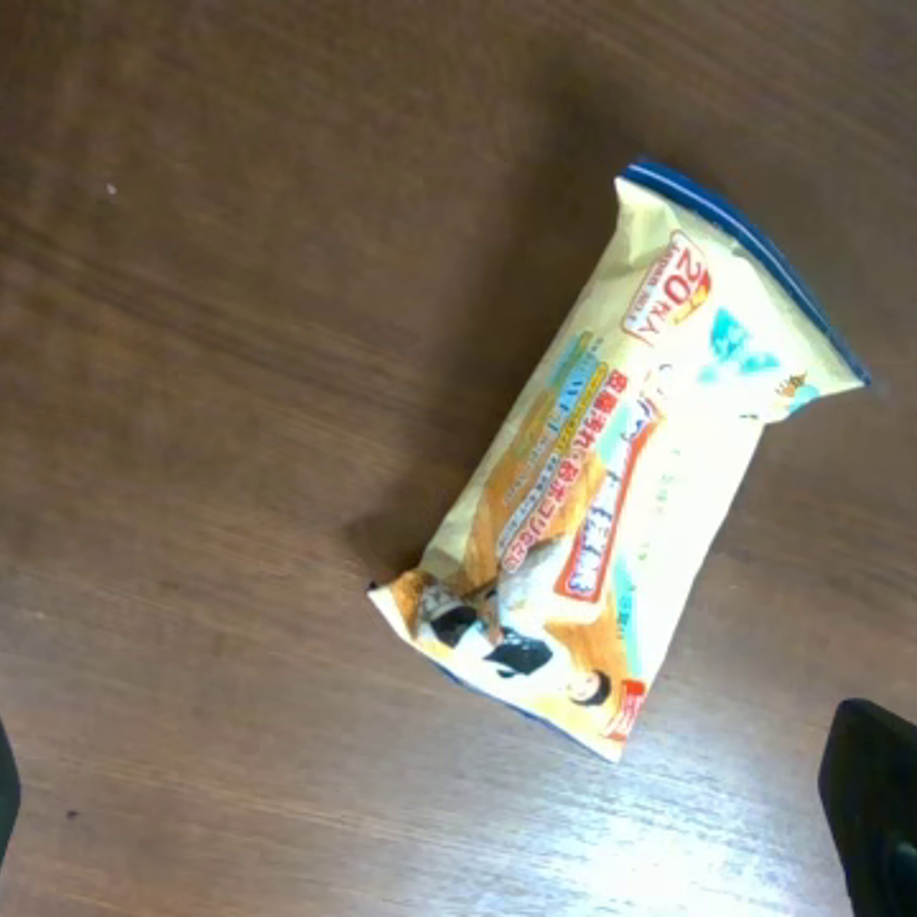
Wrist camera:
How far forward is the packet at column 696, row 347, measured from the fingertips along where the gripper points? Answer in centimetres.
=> approximately 22.3 centimetres
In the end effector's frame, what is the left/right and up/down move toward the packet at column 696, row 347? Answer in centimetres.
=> right: 10.1 centimetres / down: 2.6 centimetres
